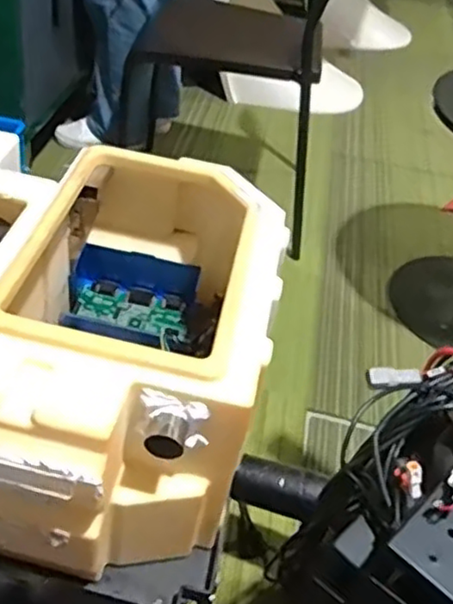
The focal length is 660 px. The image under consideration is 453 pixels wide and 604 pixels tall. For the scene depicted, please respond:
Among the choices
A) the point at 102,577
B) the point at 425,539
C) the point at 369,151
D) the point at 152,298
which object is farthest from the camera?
the point at 369,151

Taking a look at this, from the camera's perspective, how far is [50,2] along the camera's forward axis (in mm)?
1477

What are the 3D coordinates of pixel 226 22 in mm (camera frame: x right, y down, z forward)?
(0, -714, 1684)

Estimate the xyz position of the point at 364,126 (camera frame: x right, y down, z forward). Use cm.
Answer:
(42.2, -54.0, 207.9)

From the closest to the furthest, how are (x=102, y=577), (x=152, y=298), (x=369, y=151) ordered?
(x=102, y=577) < (x=152, y=298) < (x=369, y=151)

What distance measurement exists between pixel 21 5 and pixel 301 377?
0.948 meters

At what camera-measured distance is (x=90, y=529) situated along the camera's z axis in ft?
1.697

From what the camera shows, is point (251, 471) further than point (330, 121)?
No

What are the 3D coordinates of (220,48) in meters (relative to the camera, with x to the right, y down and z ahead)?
(-0.015, -0.647, 1.682)

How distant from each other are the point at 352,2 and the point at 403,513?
2455 mm

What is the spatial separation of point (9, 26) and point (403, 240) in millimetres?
1041

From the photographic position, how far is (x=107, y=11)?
1.515 m

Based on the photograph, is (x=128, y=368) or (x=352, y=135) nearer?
(x=128, y=368)

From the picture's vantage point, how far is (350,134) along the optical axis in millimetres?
2039

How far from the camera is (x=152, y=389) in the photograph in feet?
1.648

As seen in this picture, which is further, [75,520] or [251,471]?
[251,471]

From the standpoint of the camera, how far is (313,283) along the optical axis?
1.511m

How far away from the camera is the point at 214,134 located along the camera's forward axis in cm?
194.0

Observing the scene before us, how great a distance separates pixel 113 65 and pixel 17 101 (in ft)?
0.894

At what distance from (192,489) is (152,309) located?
0.294 m

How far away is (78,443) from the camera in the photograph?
0.465 m

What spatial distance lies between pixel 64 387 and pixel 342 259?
119.1 cm

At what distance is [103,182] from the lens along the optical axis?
72.9 centimetres
